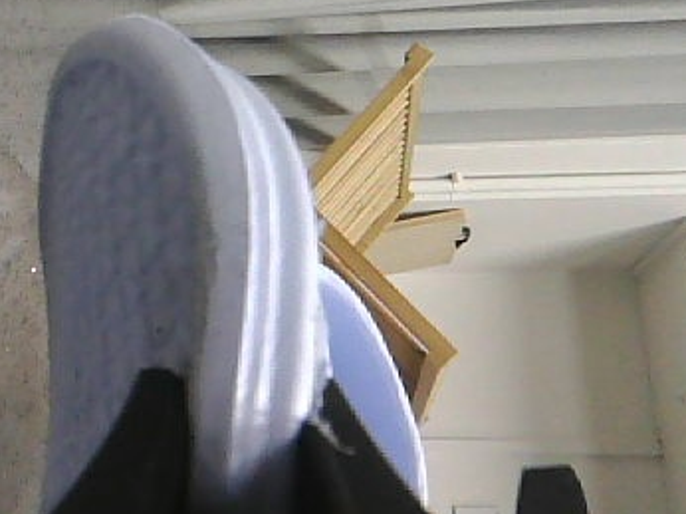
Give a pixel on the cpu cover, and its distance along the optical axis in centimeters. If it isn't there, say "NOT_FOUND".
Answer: NOT_FOUND
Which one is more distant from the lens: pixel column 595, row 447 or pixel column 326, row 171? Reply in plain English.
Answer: Probably pixel column 595, row 447.
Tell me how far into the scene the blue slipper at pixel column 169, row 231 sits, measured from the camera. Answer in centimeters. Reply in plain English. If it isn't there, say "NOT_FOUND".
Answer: It's about 12.7 cm away.
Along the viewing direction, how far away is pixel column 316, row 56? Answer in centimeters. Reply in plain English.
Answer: 111.2 cm, roughly.
